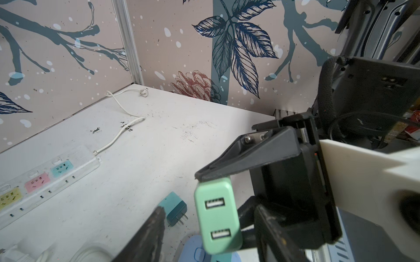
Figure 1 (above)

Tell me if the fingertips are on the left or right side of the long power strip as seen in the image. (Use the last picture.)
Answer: right
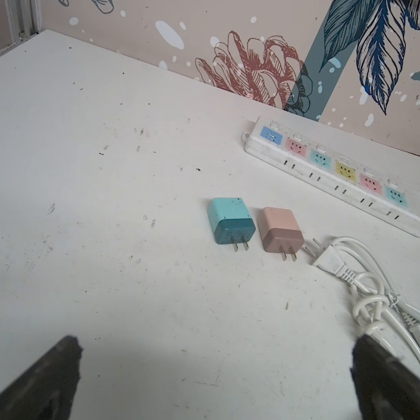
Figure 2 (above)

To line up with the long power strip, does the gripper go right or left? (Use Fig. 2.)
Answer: right
